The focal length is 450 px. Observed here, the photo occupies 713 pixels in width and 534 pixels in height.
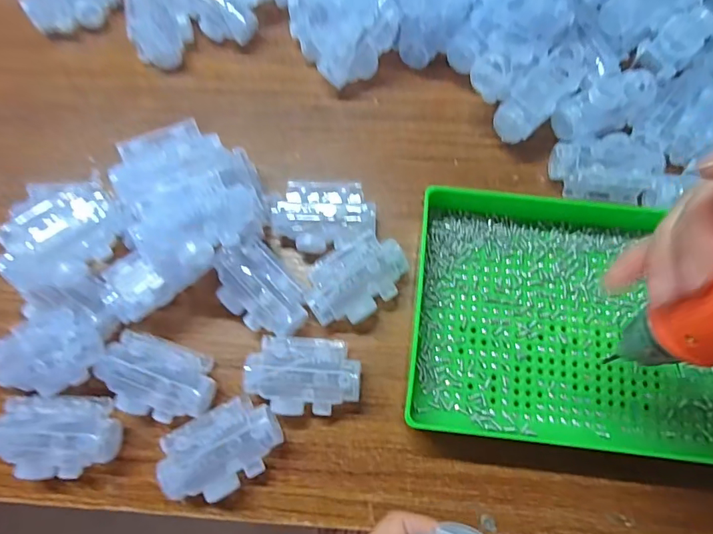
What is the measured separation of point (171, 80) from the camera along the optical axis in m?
0.364

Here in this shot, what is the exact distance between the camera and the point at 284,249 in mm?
325

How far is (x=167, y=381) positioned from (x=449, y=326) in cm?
17.7

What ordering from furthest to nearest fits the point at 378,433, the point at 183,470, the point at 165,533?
1. the point at 165,533
2. the point at 378,433
3. the point at 183,470

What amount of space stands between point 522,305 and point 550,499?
0.387 feet

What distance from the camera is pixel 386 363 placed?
0.972 ft

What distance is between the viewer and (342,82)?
1.145 ft

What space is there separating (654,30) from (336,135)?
0.747 ft

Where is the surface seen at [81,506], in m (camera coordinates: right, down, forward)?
(-0.169, 0.148, 0.276)

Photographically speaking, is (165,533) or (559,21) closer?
(559,21)

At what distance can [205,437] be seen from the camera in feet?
0.853

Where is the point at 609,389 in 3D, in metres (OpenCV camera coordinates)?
(0.156, 0.075, 0.276)

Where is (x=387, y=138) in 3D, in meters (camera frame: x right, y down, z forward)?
(0.024, -0.097, 0.346)

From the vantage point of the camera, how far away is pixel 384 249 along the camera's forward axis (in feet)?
0.960

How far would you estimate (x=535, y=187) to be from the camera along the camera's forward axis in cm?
33.4

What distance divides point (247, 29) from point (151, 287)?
0.711 feet

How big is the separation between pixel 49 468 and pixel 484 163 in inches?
13.53

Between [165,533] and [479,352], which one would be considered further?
[165,533]

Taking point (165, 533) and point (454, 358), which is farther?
point (165, 533)

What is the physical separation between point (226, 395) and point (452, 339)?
15.2 centimetres

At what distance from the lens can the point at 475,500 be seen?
0.271 metres

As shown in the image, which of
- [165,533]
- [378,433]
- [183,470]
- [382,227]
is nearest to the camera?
[183,470]

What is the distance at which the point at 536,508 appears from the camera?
26.8 centimetres
